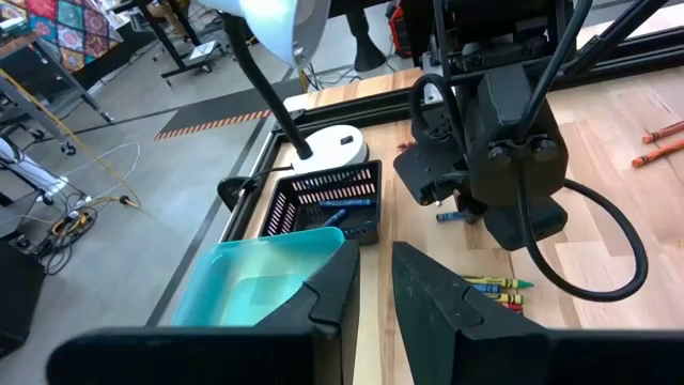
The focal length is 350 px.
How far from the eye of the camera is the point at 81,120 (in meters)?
4.08

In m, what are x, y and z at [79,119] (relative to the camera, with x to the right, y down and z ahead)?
(-3.194, -0.920, 4.118)

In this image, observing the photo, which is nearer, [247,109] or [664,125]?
[664,125]

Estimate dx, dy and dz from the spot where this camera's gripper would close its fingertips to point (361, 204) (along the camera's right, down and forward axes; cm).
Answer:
(1.3, -0.7, 36.6)

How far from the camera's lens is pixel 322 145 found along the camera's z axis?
570 millimetres

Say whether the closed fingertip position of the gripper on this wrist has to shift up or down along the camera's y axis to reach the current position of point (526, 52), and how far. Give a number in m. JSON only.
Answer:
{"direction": "up", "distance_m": 0.110}

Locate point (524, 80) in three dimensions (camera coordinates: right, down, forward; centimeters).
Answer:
(10.7, -6.9, 20.5)

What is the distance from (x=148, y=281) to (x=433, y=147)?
76.09 inches

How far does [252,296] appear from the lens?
0.43m

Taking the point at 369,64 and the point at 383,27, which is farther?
the point at 383,27

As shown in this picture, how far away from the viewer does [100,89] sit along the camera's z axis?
4878mm

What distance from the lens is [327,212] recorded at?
19.67 inches

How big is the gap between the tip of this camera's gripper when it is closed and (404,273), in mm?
22

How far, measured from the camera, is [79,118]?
13.567ft

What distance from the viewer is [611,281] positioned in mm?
315

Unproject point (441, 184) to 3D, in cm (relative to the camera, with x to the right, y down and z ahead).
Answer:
(8.4, -1.0, 30.0)

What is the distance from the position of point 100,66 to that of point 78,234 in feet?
11.93

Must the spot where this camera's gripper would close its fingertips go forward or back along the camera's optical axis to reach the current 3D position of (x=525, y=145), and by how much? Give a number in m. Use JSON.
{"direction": "forward", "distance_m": 0.089}

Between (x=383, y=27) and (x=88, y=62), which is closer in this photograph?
(x=383, y=27)

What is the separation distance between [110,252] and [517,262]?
240.7 cm

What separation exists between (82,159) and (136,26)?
8.684 ft

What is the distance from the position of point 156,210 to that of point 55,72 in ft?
8.65

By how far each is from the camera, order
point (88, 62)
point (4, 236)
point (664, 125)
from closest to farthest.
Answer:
point (664, 125) → point (4, 236) → point (88, 62)

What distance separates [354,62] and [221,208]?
1596 mm

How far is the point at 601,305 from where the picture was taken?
0.30 metres

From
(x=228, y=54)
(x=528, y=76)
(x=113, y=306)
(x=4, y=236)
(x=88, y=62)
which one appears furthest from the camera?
(x=88, y=62)

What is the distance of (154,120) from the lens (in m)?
3.43
